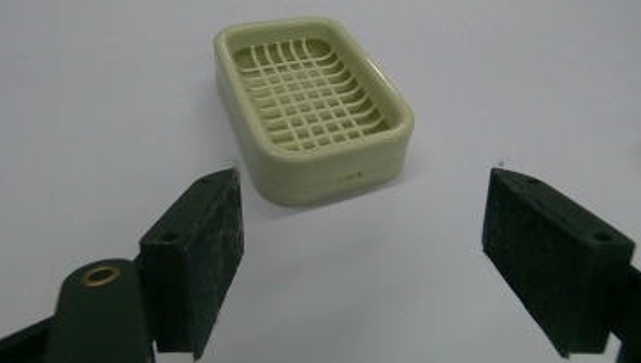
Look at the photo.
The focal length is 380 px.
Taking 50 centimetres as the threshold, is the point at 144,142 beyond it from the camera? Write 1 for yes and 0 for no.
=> 0
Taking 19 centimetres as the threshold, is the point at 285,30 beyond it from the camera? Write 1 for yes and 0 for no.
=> 1
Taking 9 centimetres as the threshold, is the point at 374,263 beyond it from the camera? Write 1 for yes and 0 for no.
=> 1
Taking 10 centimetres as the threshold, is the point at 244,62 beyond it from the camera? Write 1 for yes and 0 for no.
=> 1
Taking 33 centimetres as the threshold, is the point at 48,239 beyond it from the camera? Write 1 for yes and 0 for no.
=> 0
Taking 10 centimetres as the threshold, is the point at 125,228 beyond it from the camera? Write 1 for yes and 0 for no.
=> 1
